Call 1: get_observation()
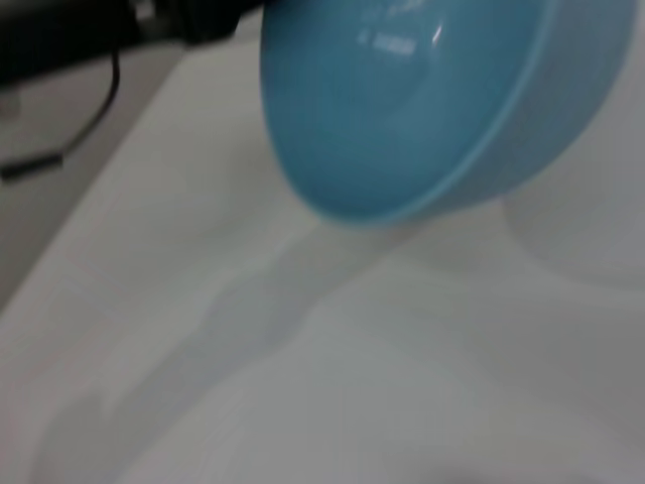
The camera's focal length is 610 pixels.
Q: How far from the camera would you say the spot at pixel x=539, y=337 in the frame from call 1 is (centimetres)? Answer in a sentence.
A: Seen from the camera, the spot at pixel x=539, y=337 in the frame from call 1 lies at a depth of 31.6 cm.
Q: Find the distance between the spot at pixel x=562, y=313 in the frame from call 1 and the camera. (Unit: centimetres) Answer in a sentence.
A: The camera sees the spot at pixel x=562, y=313 in the frame from call 1 at a depth of 31.7 cm.
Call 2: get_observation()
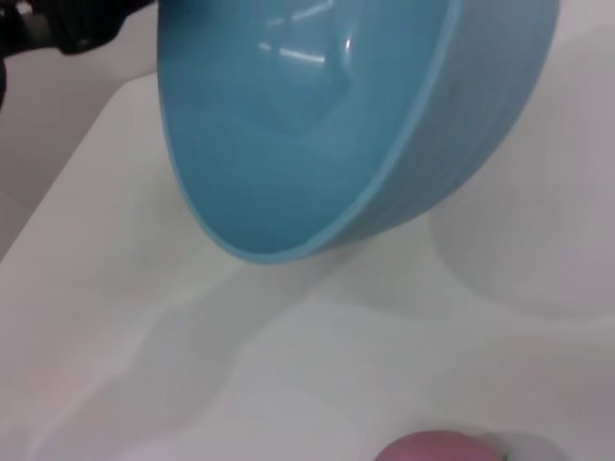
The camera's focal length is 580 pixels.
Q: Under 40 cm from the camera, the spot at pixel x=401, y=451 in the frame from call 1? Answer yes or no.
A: yes
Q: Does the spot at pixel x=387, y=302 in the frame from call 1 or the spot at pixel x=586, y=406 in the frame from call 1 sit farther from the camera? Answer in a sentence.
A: In terms of distance to the camera, between the spot at pixel x=387, y=302 in the frame from call 1 and the spot at pixel x=586, y=406 in the frame from call 1 the larger belongs to the spot at pixel x=387, y=302 in the frame from call 1.
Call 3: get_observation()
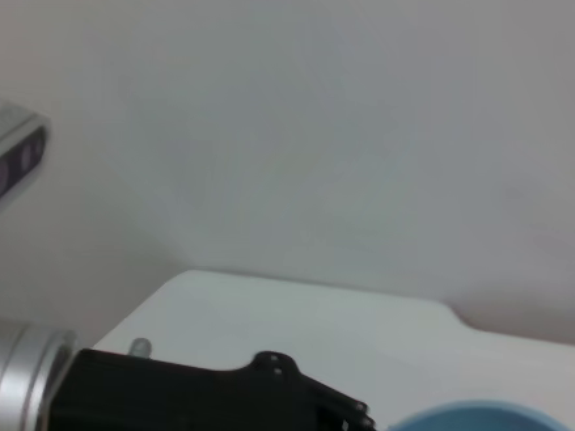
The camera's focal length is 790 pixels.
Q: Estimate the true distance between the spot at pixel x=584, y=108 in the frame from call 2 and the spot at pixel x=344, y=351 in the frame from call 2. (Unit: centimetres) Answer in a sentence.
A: The actual distance between the spot at pixel x=584, y=108 in the frame from call 2 and the spot at pixel x=344, y=351 in the frame from call 2 is close to 20.4 cm.
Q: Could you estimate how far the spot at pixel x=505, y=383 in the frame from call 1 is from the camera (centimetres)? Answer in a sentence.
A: The estimated depth of the spot at pixel x=505, y=383 in the frame from call 1 from the camera is 31.1 cm.
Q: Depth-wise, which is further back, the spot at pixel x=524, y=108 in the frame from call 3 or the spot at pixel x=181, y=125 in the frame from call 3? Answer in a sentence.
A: As for the spot at pixel x=524, y=108 in the frame from call 3 and the spot at pixel x=181, y=125 in the frame from call 3, the farther away is the spot at pixel x=181, y=125 in the frame from call 3.
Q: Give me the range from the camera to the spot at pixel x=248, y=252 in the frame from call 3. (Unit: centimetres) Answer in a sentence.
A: The spot at pixel x=248, y=252 in the frame from call 3 appears at a camera distance of 74.2 cm.
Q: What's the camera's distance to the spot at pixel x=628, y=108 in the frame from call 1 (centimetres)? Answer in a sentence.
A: Looking through the camera, the spot at pixel x=628, y=108 in the frame from call 1 is about 36.1 cm away.
